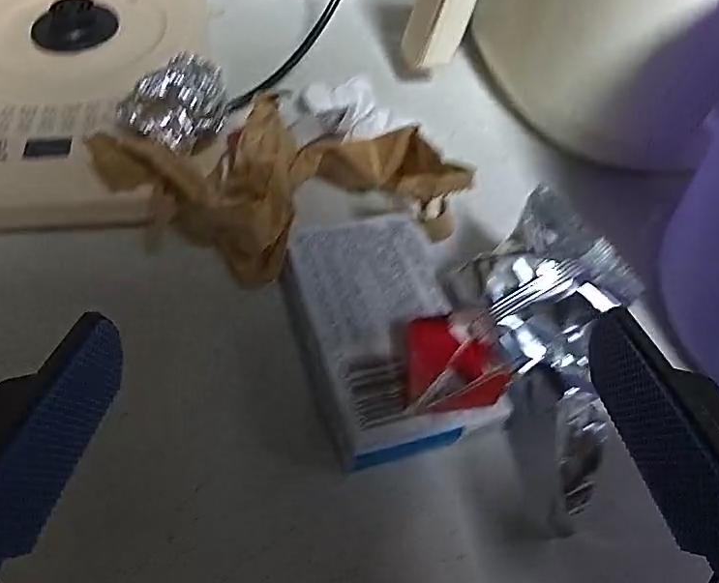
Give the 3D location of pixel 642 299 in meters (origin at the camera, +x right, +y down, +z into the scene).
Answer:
(0.149, 0.010, 0.293)

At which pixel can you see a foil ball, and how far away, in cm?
(173, 102), 22.9 cm

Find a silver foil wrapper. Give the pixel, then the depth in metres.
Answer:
(536, 305), 0.220 metres

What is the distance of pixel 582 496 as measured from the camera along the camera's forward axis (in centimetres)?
21.3

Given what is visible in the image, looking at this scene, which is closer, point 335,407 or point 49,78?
point 335,407

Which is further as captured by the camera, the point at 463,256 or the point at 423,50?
the point at 423,50

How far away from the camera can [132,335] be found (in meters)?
0.235

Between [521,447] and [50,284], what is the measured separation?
0.691 ft

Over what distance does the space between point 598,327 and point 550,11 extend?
26.0 centimetres

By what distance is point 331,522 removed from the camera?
0.678 ft

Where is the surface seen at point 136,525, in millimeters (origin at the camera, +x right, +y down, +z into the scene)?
(-76, 87, 191)

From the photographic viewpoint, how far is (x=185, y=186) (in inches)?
8.53

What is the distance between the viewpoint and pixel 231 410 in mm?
225

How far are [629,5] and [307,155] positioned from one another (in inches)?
7.21

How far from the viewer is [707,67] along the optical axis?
0.883ft

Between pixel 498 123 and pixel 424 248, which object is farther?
pixel 498 123

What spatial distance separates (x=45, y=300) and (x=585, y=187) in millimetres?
299

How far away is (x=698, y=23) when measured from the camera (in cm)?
24.9

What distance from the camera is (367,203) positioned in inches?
11.83
